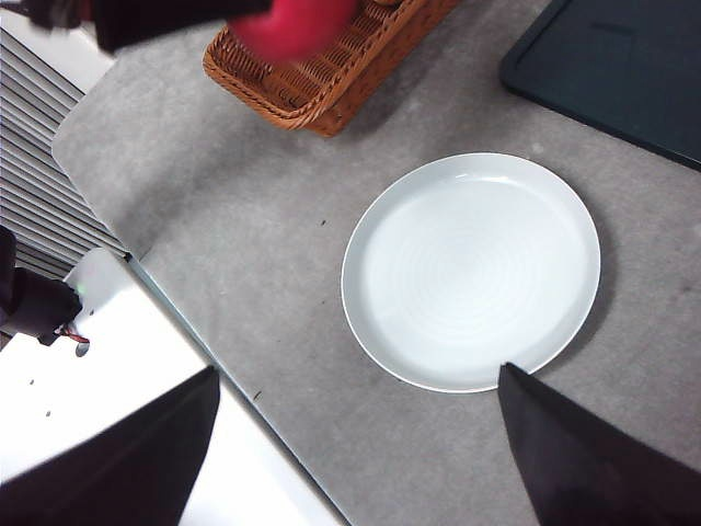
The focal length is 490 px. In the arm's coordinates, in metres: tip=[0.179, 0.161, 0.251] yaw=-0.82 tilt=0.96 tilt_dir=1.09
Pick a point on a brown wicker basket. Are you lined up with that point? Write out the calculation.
Brown wicker basket: pixel (390, 30)
Where the gripper would land if lowered vertically: (517, 477)
Gap right in the image ~ -0.040 m
Gap up in the image ~ 0.337 m
Image right, in the arm's axes = (cos(yaw), sin(yaw)) = (cos(-0.82), sin(-0.82)) = (0.682, -0.731)
Image up, in the arm's axes = (-sin(yaw), cos(yaw)) = (0.731, 0.682)
Move = gap right * image right + gap up * image up = -0.040 * (0.682, -0.731) + 0.337 * (0.731, 0.682) = (0.219, 0.259) m
Target = tip + move = (0.179, 0.161) + (0.219, 0.259) = (0.398, 0.420) m
Distance to move = sqrt(0.219**2 + 0.259**2) = 0.339 m
Lined up (within 0.02 m)? 0.339 >= 0.02, so no
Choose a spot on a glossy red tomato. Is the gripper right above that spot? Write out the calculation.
Glossy red tomato: pixel (298, 27)
Where the gripper would land if lowered vertically: (517, 477)
Gap right in the image ~ -0.042 m
Gap up in the image ~ 0.182 m
Image right, in the arm's axes = (cos(yaw), sin(yaw)) = (cos(-0.82), sin(-0.82)) = (0.682, -0.731)
Image up, in the arm's axes = (-sin(yaw), cos(yaw)) = (0.731, 0.682)
Move = gap right * image right + gap up * image up = -0.042 * (0.682, -0.731) + 0.182 * (0.731, 0.682) = (0.104, 0.155) m
Target = tip + move = (0.179, 0.161) + (0.104, 0.155) = (0.283, 0.316) m
Distance to move = sqrt(0.104**2 + 0.155**2) = 0.187 m
Lined up (within 0.02 m)? 0.187 >= 0.02, so no
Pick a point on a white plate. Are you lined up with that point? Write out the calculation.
White plate: pixel (471, 273)
Where the gripper would land if lowered vertically: (517, 477)
Gap right in the image ~ -0.011 m
Gap up in the image ~ 0.138 m
Image right, in the arm's axes = (cos(yaw), sin(yaw)) = (cos(-0.82), sin(-0.82)) = (0.682, -0.731)
Image up, in the arm's axes = (-sin(yaw), cos(yaw)) = (0.731, 0.682)
Move = gap right * image right + gap up * image up = -0.011 * (0.682, -0.731) + 0.138 * (0.731, 0.682) = (0.093, 0.102) m
Target = tip + move = (0.179, 0.161) + (0.093, 0.102) = (0.272, 0.263) m
Distance to move = sqrt(0.093**2 + 0.102**2) = 0.138 m
Lined up (within 0.02 m)? 0.138 >= 0.02, so no
